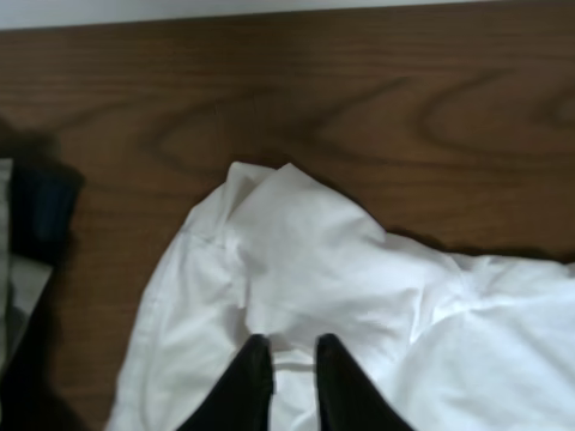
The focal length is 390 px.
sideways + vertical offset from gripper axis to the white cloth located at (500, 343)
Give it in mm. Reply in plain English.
To line the gripper up with the white cloth located at (500, 343) in its own frame, it should move 148 mm to the right and 130 mm down.
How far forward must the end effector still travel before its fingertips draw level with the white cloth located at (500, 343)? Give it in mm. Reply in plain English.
To be level with the white cloth located at (500, 343), the gripper must still advance 137 mm.
